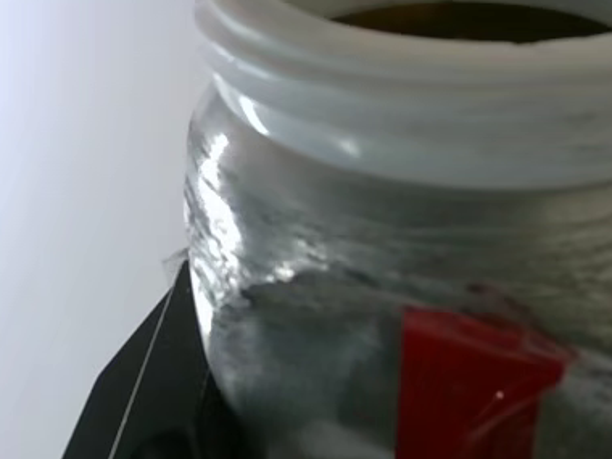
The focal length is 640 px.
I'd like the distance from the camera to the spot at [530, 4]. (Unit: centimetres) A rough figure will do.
Roughly 6 centimetres.
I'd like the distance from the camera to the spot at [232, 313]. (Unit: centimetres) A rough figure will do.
Roughly 6 centimetres.
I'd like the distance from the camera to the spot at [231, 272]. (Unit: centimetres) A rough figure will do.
Roughly 6 centimetres.
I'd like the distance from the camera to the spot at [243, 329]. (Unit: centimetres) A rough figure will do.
Roughly 6 centimetres.
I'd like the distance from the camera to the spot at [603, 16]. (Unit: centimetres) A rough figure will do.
Roughly 6 centimetres.
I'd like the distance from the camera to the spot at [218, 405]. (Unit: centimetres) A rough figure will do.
Roughly 6 centimetres.
